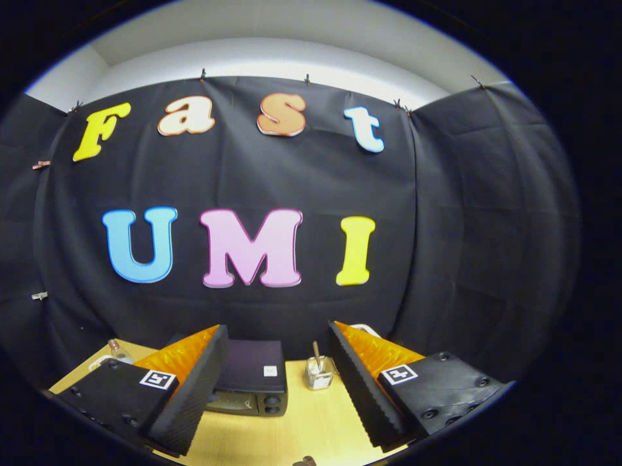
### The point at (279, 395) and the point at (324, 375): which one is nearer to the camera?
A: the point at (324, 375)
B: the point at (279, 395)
B

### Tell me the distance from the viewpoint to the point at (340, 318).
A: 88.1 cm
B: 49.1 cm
A

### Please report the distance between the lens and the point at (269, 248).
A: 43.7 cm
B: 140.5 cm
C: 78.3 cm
C

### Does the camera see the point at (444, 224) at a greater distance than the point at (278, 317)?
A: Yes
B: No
A

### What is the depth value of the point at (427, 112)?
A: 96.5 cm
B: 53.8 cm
A

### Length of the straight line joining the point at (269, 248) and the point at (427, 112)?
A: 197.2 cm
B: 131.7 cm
B

